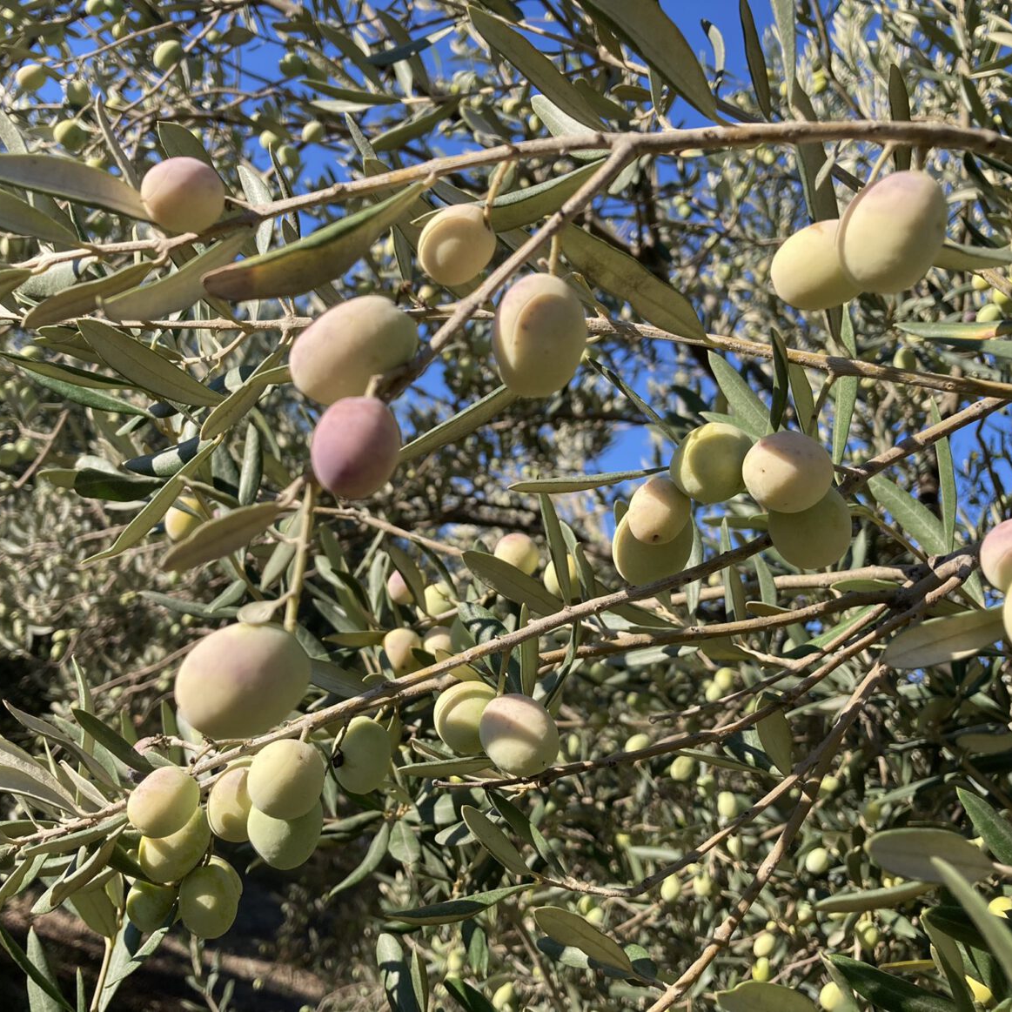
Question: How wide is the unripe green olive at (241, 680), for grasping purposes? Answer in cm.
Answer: That'd be about 1.8 cm.

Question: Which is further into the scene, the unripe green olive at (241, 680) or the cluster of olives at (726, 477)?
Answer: It's the cluster of olives.

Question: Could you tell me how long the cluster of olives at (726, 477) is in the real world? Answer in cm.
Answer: Somewhere around 4.7 cm.

